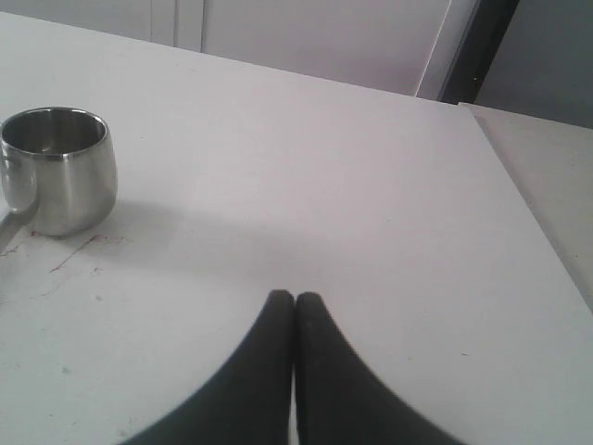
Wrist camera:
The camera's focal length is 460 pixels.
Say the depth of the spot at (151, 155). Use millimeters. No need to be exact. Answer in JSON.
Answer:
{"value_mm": 483}
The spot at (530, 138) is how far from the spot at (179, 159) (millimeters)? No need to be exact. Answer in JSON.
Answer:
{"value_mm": 524}
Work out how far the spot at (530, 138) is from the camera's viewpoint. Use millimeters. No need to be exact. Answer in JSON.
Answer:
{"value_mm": 694}
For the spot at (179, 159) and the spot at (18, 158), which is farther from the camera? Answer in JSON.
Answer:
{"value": "spot at (179, 159)"}
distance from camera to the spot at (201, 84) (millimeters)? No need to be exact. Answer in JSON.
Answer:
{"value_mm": 655}
